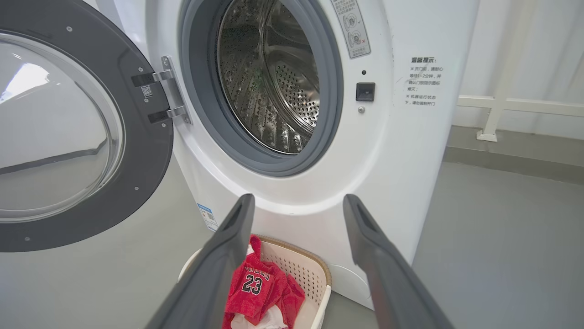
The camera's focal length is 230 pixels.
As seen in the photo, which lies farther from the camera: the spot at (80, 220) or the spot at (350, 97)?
the spot at (80, 220)
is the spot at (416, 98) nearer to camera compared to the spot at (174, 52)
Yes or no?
yes
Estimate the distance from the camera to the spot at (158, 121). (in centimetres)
44.4 cm
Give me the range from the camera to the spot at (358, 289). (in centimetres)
42.7 cm
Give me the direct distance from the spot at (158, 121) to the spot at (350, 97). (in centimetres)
38.1 cm
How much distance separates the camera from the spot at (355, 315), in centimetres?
45.1 cm
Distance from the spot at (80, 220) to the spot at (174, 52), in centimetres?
36.2 cm
